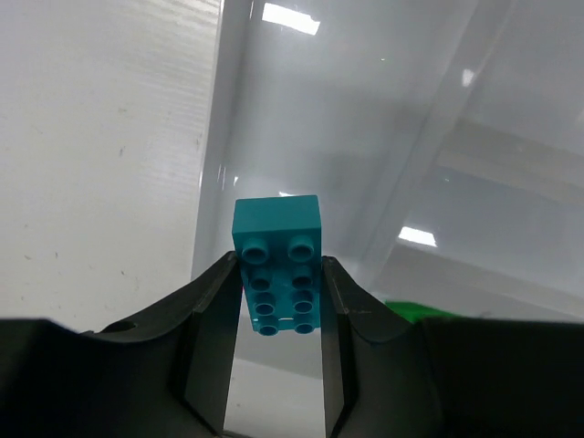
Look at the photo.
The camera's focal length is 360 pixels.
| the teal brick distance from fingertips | 1.4cm. |
